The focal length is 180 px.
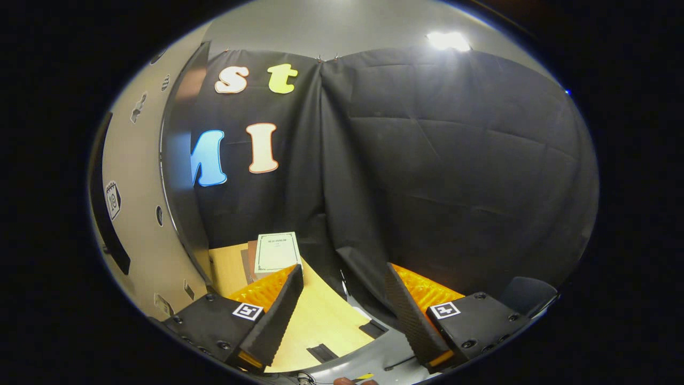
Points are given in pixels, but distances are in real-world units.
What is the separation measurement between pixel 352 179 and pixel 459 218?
0.516m

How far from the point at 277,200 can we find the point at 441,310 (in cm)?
94.8

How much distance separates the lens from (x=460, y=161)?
0.508 meters

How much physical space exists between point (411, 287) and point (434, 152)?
616 millimetres

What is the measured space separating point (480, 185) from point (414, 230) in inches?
13.73

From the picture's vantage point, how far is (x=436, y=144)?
55.3 centimetres

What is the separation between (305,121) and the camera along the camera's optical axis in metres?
0.869

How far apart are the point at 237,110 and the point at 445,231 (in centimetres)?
116.1

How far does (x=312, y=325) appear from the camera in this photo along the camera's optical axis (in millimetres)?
363

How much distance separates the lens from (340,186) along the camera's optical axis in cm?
83.0

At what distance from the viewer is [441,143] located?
1.777ft

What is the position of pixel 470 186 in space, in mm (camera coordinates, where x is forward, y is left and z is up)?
(502, -470, 40)

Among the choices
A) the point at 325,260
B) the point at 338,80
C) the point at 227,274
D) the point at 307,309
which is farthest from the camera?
the point at 325,260

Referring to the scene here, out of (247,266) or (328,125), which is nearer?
(247,266)

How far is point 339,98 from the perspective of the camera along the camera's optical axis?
77.1 centimetres

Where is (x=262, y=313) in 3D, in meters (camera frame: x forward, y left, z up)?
(0.066, 0.045, -0.074)

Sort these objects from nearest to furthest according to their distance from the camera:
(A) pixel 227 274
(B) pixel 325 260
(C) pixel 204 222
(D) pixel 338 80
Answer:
(A) pixel 227 274 < (C) pixel 204 222 < (D) pixel 338 80 < (B) pixel 325 260

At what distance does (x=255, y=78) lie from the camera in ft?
2.111

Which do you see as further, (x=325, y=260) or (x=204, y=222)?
(x=325, y=260)

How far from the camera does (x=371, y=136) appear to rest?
2.320 feet

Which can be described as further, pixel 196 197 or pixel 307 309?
pixel 196 197

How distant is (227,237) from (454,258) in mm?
1104

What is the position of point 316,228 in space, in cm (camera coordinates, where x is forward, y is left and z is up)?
(99.4, 16.0, -21.3)
